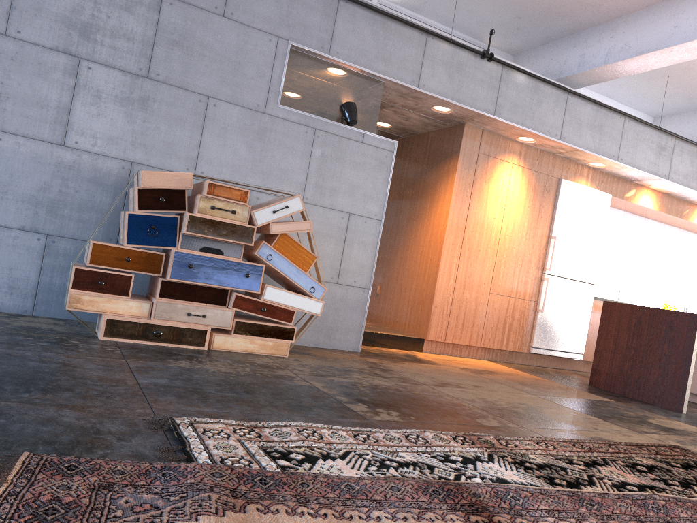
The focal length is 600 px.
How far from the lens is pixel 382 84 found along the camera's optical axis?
6035 millimetres

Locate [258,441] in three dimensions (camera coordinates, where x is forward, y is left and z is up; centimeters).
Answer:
(240, 46, -67)

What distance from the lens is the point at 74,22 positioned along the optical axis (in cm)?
463

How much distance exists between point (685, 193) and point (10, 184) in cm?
817

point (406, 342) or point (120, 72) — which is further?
point (406, 342)

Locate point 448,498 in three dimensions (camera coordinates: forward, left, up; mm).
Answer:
(2096, -261, -777)

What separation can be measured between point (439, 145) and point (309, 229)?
3140mm

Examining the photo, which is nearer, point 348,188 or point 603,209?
point 348,188

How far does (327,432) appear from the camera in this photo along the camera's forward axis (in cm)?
268

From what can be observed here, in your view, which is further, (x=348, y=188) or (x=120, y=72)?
(x=348, y=188)

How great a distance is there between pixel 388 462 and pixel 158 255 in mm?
2738

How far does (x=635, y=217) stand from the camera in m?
9.29

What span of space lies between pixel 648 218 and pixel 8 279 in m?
8.59

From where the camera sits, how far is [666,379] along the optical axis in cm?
594

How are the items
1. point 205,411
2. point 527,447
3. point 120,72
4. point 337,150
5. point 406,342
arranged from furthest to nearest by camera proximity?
point 406,342
point 337,150
point 120,72
point 527,447
point 205,411

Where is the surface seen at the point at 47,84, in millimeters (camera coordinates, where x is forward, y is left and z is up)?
(4584, 2482, 1449)

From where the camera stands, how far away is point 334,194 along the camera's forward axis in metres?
5.76

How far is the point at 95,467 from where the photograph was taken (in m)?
1.80

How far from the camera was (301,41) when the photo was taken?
549cm

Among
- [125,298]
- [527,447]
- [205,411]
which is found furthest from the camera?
[125,298]

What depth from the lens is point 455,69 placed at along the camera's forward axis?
20.7 feet

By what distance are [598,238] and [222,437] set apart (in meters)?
6.88

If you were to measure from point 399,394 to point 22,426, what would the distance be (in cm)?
242
